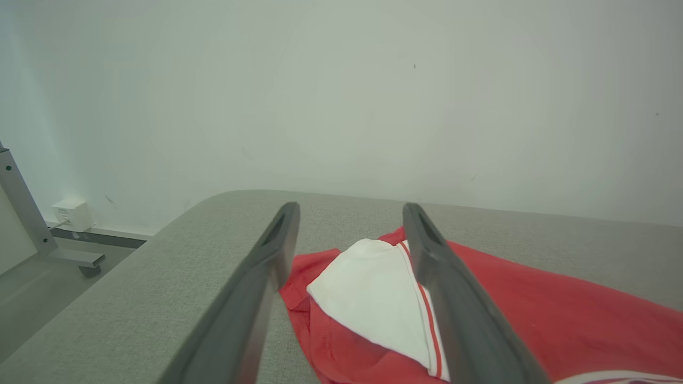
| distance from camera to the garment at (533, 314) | 21.9 cm |
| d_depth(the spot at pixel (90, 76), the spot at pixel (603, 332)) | 42.8 cm |
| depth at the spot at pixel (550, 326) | 20.9 cm |
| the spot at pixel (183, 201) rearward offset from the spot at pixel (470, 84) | 19.6 cm |
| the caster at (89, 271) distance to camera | 69.8 cm |
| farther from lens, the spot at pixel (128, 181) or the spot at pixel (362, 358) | the spot at pixel (128, 181) |
